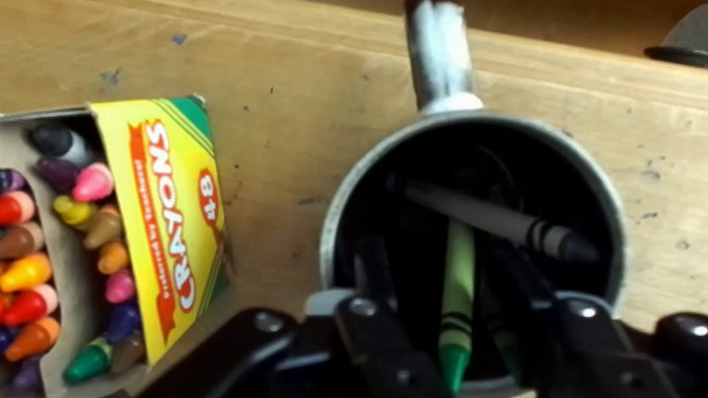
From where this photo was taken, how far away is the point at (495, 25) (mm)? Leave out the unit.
550
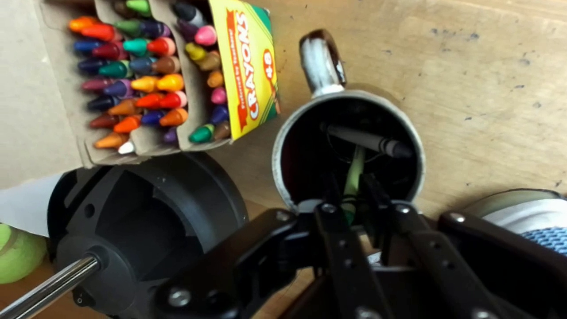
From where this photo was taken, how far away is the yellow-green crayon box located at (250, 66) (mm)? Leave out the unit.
192
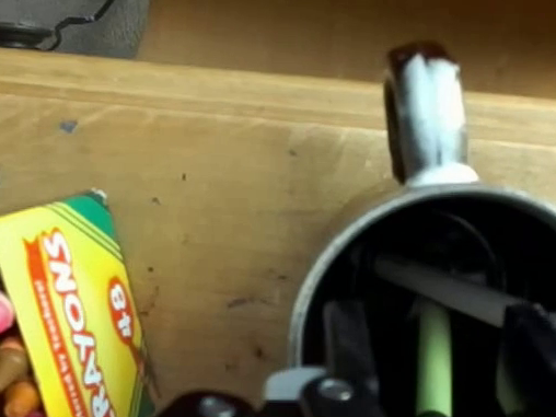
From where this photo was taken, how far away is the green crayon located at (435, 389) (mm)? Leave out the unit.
190
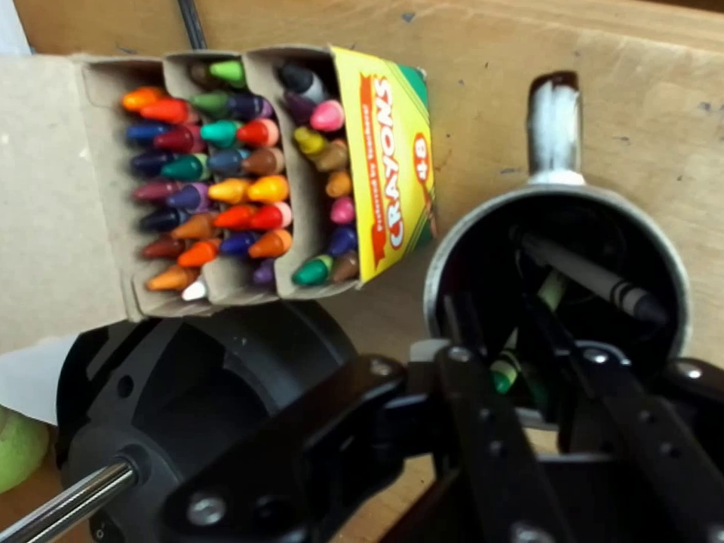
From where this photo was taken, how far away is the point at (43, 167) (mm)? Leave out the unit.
149
